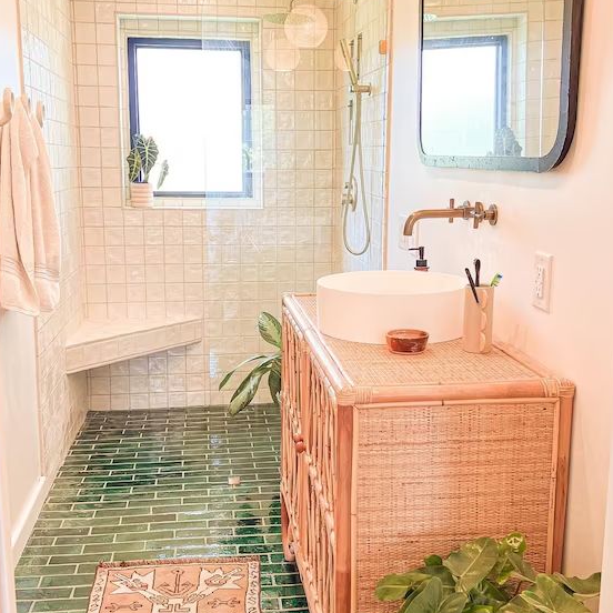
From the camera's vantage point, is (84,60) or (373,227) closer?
(373,227)

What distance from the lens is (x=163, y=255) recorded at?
427 cm

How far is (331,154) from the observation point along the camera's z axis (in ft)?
12.4

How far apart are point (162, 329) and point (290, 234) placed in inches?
34.4

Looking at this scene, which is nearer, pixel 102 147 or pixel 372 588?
pixel 372 588

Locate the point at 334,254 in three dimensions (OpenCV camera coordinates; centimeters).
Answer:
(14, -26, 389)

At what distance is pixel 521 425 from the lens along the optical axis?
159 centimetres

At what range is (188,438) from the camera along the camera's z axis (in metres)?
3.92

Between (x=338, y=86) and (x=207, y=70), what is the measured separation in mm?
706

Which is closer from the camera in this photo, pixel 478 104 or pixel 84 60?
pixel 478 104

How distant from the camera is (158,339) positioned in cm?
409

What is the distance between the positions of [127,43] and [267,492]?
8.36 feet

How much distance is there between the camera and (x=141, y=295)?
14.1 feet

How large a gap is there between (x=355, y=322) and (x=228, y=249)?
207 cm

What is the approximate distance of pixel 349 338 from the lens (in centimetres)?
192

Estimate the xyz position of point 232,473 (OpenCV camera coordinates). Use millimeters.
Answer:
(-335, 757, 3472)

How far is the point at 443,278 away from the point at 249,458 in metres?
1.83

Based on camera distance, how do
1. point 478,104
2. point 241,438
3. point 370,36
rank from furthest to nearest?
point 241,438
point 370,36
point 478,104

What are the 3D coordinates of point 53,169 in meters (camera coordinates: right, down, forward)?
(-1.16, -0.63, 3.49)

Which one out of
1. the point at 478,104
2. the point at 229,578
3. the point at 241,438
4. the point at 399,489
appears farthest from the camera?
the point at 241,438

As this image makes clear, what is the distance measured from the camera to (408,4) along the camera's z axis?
2.78 m

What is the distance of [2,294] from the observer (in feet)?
8.21

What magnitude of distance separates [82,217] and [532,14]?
3021 millimetres
